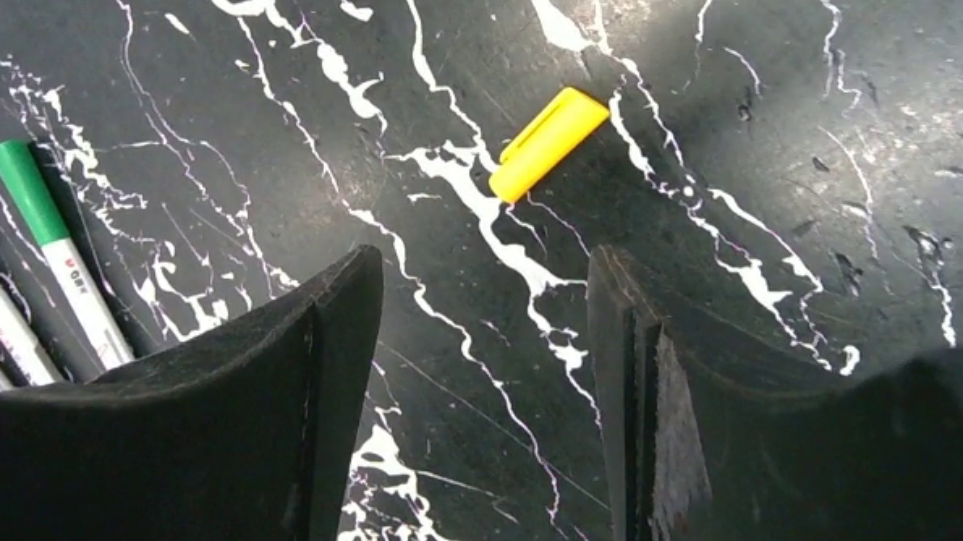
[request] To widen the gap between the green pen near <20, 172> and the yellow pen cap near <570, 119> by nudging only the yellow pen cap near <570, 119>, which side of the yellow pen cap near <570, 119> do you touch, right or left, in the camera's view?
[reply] left
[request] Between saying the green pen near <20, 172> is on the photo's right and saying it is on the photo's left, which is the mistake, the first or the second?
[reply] the first
